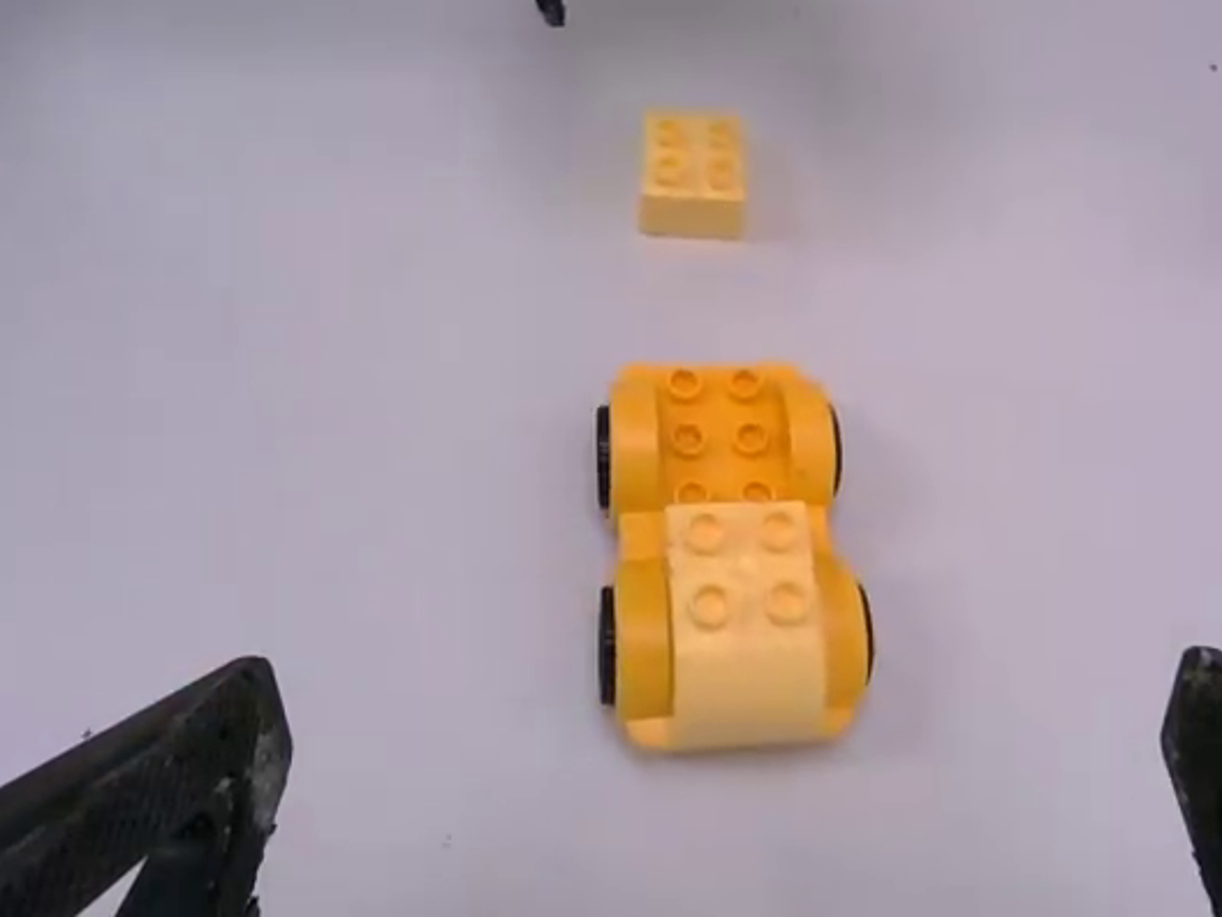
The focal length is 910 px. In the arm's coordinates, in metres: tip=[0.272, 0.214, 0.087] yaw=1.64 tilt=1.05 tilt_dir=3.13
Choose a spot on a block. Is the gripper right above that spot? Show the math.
Block: at (690, 151)
Going straight down, the gripper lands at: (652, 845)
Error right in the picture ≈ 0.003 m
Error up in the picture ≈ 0.191 m
Picture right, in the arm's axes = (cos(yaw), sin(yaw)) = (cos(1.64), sin(1.64)) = (-0.069, 0.998)
Picture up, in the arm's axes = (-sin(yaw), cos(yaw)) = (-0.998, -0.069)
Move = error right · picture right + error up · picture up = 0.003 · (-0.069, 0.998) + 0.191 · (-0.998, -0.069) = (-0.191, -0.010) m
New position = tip + move = (0.272, 0.214) + (-0.191, -0.010) = (0.081, 0.204) m
Length of the move = √((-0.191)² + (-0.010)²) = 0.191 m
Lined up (within 0.02 m)? 0.191 ≥ 0.02, so no
